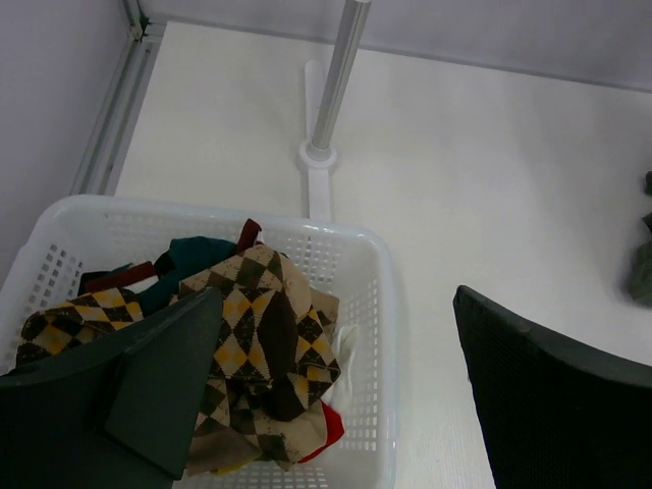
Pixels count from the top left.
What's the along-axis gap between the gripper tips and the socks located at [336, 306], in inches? About 6.5 inches
